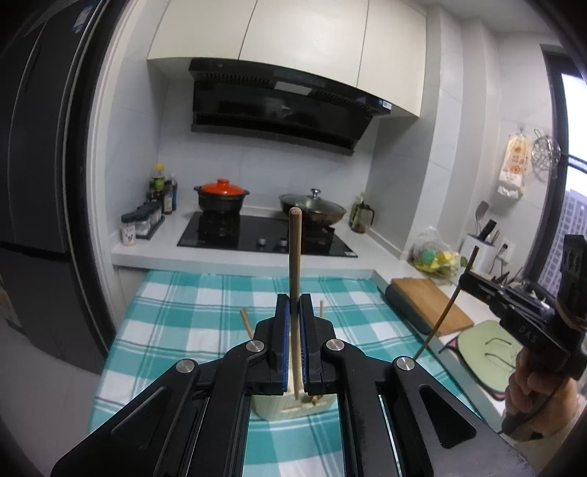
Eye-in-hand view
point (209,136) z distance from camera: 105.6 centimeters.
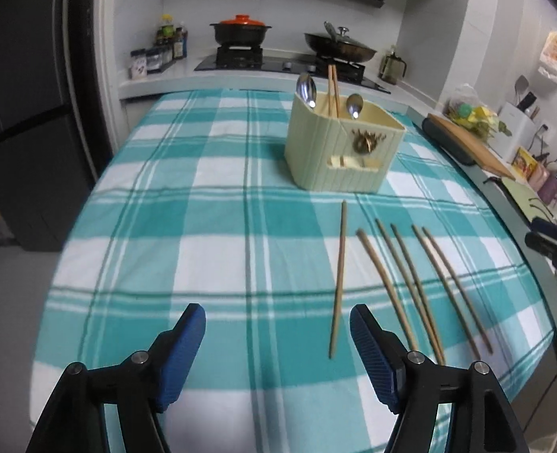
point (289,362) z distance from camera: 20.0 centimeters.
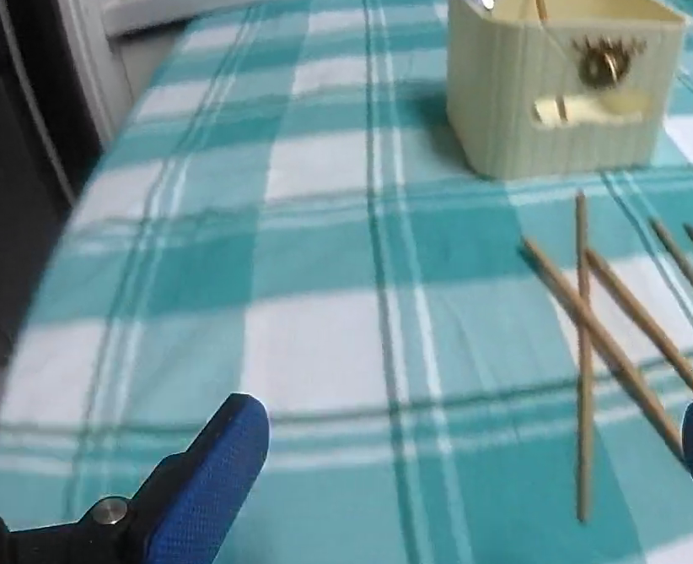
point (346,116) z distance from camera: 45.0 centimeters.
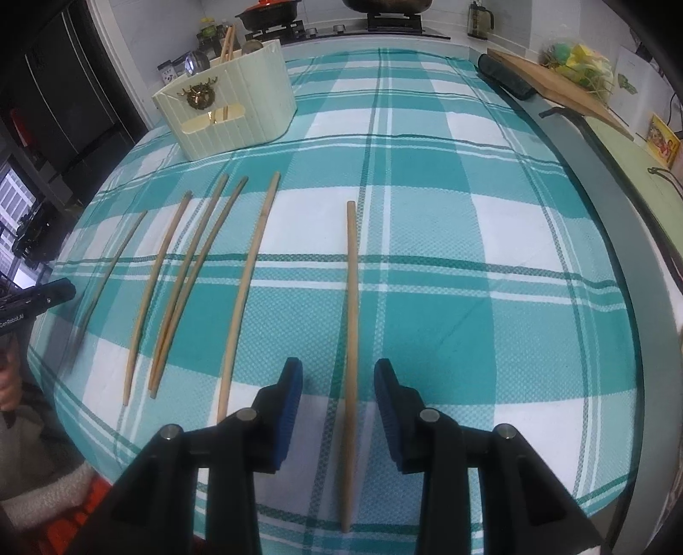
point (263,260) z distance from camera: 19.7 centimeters.
